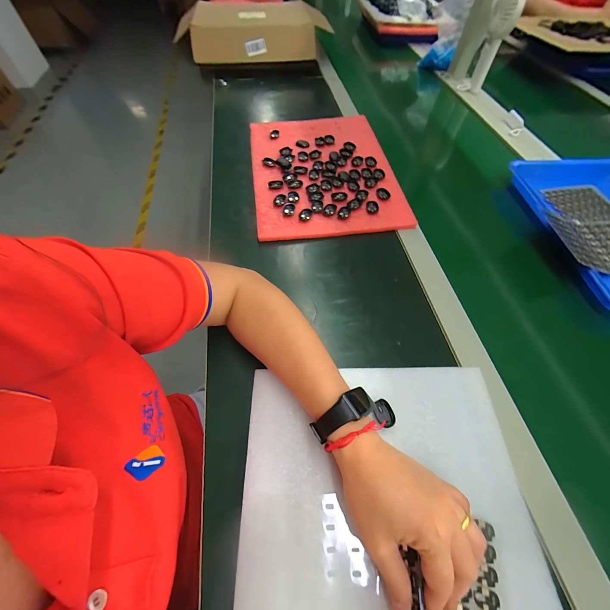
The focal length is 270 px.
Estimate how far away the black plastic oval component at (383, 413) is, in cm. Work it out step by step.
Edge pixels: (377, 399), (391, 427)
Actual size ≈ 3.2 cm
Apparent size = √((391 − 377)² + (427 − 399)²) = 31 px
Depth = focal length × actual size / apparent size = 270 × 3.2 / 31 = 27.9 cm
